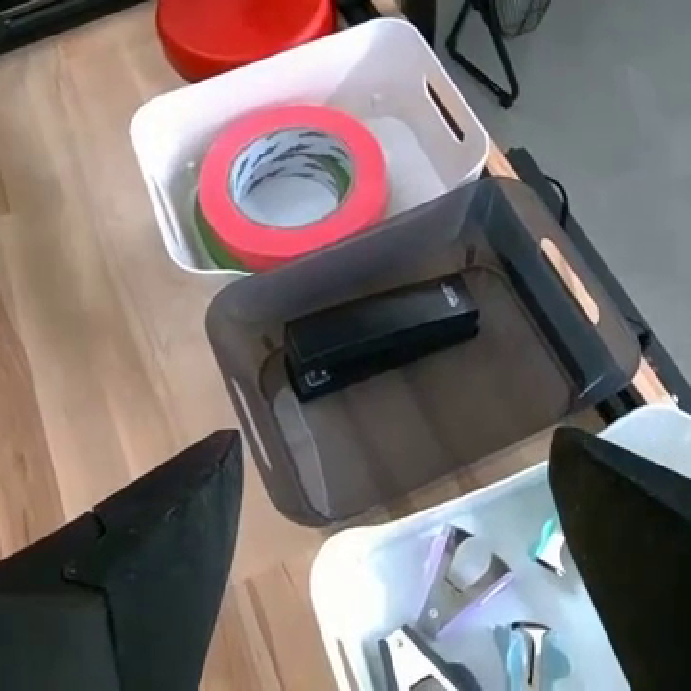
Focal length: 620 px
Q: Does the ray from the fingers go within 0.03 meters of the stapler? Return a boolean.
A: False
Q: What's the forward offset of the stapler from the fingertips along the tool axis (m)? Just the number.
A: 0.240
